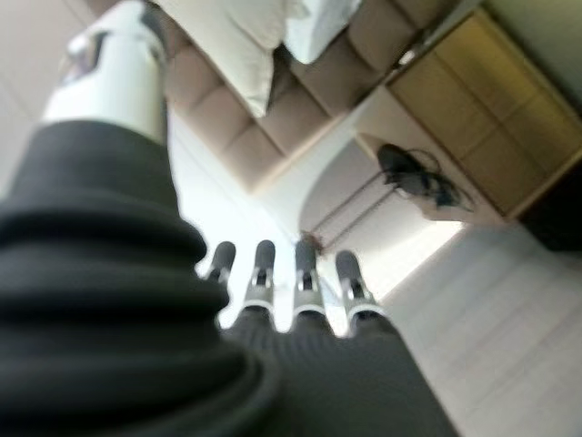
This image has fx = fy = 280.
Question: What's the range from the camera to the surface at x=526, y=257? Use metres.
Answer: I'd say 0.933 metres.

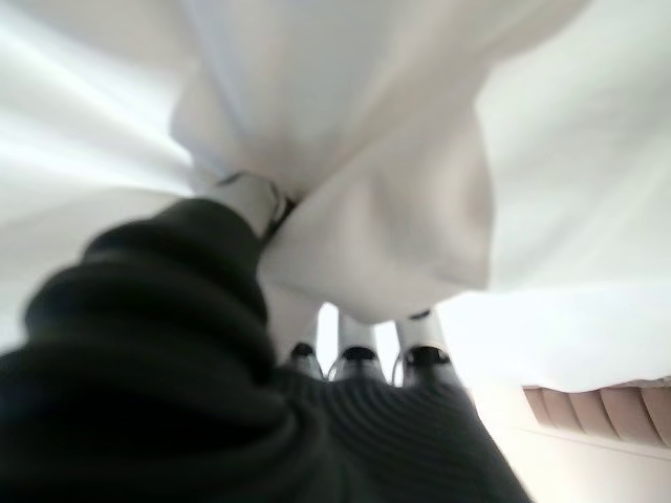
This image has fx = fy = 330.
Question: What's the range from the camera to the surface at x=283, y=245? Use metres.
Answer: I'd say 0.108 metres.

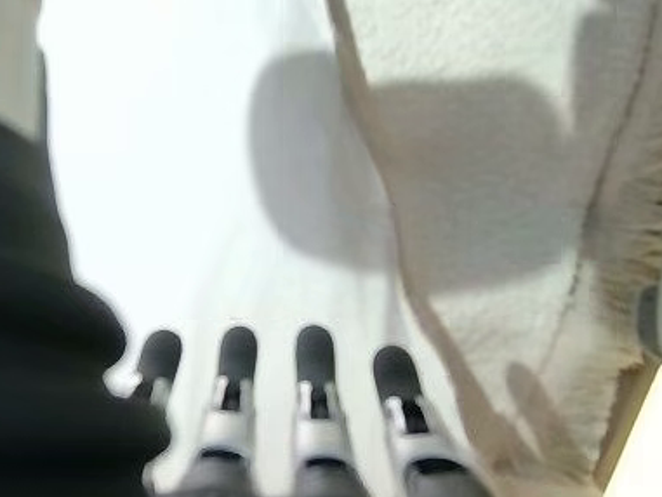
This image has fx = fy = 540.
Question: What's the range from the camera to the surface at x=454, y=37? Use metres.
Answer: I'd say 0.368 metres.

